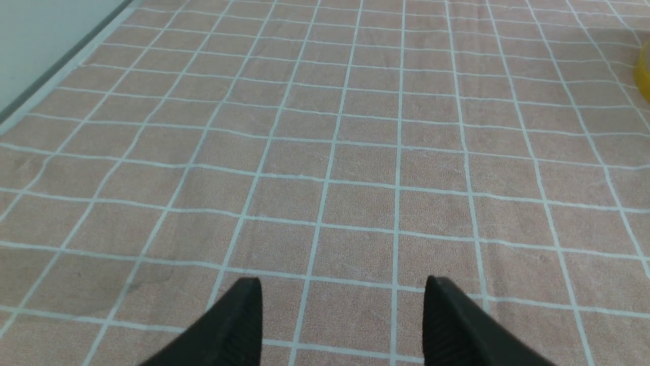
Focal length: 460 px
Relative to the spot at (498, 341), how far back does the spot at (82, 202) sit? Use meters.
0.204 metres.
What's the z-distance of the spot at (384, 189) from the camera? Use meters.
0.300 metres.
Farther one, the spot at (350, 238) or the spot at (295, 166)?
The spot at (295, 166).
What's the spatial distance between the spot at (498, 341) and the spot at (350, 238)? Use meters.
0.187 metres.
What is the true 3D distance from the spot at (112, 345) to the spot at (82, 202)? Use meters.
0.107 metres.
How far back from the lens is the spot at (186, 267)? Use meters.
0.254 metres.
